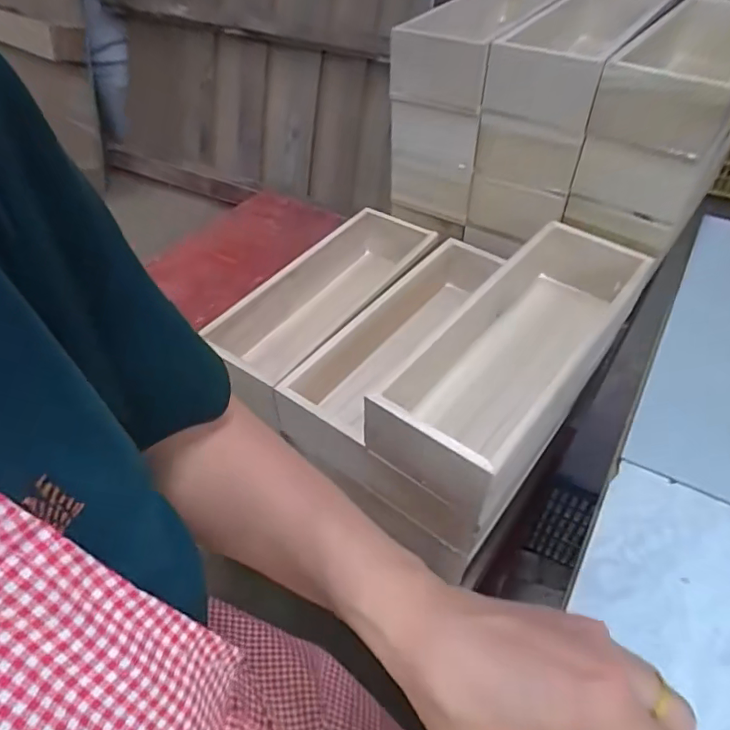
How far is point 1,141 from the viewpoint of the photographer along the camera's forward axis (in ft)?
0.528

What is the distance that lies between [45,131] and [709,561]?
1.432ft

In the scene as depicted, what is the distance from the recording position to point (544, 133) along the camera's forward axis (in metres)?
0.515

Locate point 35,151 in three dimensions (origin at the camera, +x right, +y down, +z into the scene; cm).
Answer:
(-10.6, -6.8, 17.1)

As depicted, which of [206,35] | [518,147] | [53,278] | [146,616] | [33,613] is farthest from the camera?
[206,35]

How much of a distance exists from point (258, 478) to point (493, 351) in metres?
0.272

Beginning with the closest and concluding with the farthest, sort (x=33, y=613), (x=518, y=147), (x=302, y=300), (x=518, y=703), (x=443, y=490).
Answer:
1. (x=33, y=613)
2. (x=518, y=703)
3. (x=443, y=490)
4. (x=518, y=147)
5. (x=302, y=300)

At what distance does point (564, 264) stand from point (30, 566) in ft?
1.666

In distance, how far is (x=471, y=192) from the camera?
60.5 centimetres

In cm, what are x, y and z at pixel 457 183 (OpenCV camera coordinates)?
(10.6, -20.8, 61.1)

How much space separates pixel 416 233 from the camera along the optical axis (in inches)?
24.80

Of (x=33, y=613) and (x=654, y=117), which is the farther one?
(x=654, y=117)

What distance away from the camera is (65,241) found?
18.8 cm

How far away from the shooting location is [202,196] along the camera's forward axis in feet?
6.825

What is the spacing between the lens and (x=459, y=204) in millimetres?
626

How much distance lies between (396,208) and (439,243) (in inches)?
3.81

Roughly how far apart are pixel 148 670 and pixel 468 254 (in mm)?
531

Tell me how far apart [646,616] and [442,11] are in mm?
655

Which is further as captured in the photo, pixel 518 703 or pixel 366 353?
pixel 366 353

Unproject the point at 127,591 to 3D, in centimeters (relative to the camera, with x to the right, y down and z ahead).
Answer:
(-6.6, 6.3, 14.8)

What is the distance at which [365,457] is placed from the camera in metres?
0.419

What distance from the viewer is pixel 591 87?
1.547ft

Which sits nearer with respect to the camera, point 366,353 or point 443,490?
point 443,490
